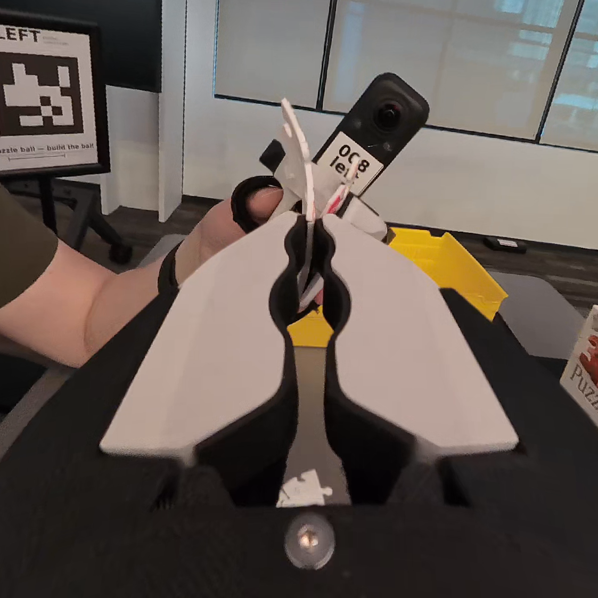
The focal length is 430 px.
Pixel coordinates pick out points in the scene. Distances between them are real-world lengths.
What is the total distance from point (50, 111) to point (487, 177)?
2817 millimetres

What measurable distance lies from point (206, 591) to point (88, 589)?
0.013m

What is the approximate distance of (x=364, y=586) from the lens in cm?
5.1

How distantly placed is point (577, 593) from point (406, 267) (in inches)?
2.57

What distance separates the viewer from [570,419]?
0.070 meters

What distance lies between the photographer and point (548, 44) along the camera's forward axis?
2523 millimetres

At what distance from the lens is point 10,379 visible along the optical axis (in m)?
0.618

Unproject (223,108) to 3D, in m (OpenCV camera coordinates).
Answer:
(-0.499, -1.303, 2.744)

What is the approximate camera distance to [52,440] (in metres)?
0.070

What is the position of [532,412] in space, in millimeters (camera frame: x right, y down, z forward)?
(38, 17, 71)

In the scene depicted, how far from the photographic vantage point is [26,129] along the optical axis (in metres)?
0.827

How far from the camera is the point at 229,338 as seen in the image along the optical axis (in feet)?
0.281

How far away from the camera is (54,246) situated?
43.4 cm

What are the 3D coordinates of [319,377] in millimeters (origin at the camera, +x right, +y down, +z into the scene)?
(26, 86, 528)

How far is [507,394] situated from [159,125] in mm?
2776

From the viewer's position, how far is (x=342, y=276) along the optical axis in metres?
0.099
